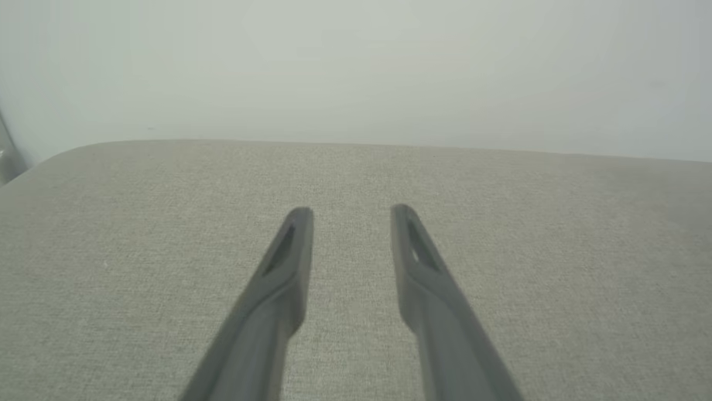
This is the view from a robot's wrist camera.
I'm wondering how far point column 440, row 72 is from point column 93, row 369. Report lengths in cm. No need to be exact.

approx 61 cm

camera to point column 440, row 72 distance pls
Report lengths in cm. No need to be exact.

I'd estimate 64 cm.

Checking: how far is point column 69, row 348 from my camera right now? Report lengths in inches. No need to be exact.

It's 9 in away.

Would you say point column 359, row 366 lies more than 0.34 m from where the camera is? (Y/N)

N

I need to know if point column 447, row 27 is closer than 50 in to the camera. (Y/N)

Y

